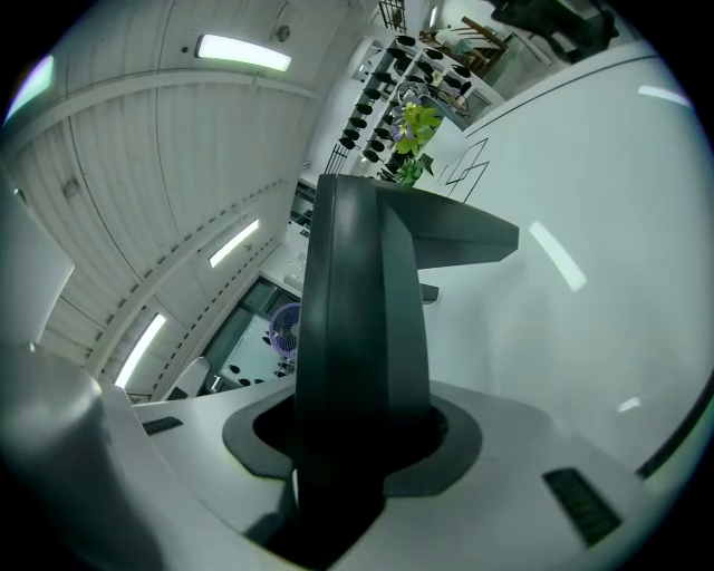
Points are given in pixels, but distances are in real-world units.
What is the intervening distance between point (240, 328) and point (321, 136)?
7657 millimetres

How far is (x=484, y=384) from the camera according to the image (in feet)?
0.302

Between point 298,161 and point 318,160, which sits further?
point 318,160

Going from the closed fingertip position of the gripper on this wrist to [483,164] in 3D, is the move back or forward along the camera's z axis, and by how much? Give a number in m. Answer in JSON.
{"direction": "forward", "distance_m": 0.073}

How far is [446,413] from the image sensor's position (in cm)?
9.6

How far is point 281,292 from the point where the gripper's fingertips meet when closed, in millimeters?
4604

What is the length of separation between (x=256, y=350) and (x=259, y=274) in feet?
6.223

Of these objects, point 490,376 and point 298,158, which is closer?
point 490,376

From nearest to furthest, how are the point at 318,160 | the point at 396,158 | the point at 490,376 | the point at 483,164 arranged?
the point at 490,376 < the point at 483,164 < the point at 396,158 < the point at 318,160

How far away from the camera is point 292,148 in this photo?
110.69 inches

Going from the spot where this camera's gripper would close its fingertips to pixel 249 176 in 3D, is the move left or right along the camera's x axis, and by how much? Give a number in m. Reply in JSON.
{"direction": "left", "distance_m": 1.735}

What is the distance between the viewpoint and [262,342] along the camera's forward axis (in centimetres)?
356.5

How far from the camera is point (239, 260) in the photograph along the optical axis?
3364 millimetres

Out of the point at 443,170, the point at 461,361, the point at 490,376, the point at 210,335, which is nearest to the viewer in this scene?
the point at 490,376

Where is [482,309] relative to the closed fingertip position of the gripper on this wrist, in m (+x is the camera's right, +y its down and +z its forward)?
(0.117, -0.035, 0.018)

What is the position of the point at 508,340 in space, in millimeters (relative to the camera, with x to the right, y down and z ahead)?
(107, 36, 91)

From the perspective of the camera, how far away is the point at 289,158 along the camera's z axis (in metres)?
2.956

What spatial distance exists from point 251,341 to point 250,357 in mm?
361

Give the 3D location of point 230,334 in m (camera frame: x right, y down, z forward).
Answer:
(-2.843, 1.038, 3.310)

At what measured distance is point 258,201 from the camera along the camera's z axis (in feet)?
8.815

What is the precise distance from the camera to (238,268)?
137.06 inches

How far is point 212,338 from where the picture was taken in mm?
3053

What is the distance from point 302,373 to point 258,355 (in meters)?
4.187

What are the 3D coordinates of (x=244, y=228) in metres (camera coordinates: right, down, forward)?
(-1.843, -1.026, 2.472)

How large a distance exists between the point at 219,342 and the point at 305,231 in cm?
408.6

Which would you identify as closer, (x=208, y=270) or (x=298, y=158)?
(x=208, y=270)

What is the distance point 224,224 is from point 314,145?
6.436 metres
